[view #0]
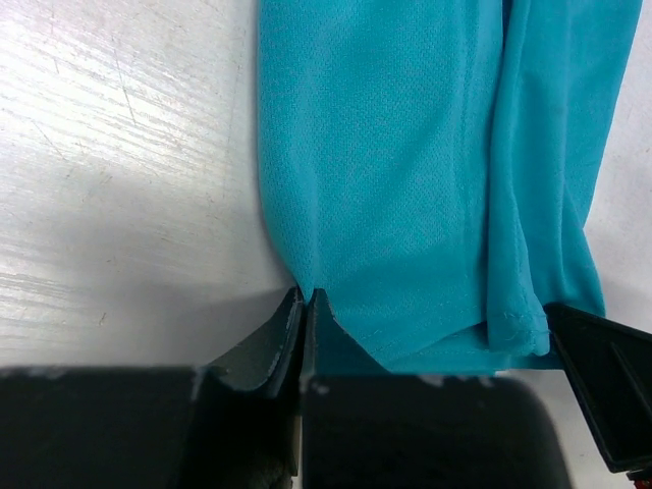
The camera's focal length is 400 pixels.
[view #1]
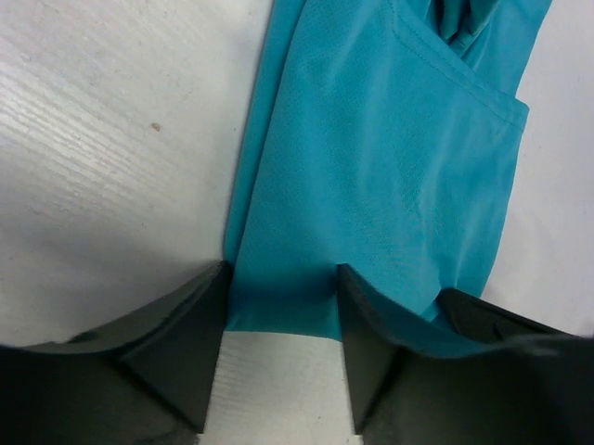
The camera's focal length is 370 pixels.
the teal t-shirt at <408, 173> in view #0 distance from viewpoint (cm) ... 16.3
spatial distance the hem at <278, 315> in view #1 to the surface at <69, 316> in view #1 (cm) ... 7.9
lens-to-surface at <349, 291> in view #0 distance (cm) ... 15.8
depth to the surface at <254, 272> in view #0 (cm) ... 14.1
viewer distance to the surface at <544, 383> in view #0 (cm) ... 24.2
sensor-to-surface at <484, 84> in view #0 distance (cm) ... 18.3
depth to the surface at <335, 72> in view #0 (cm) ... 14.4
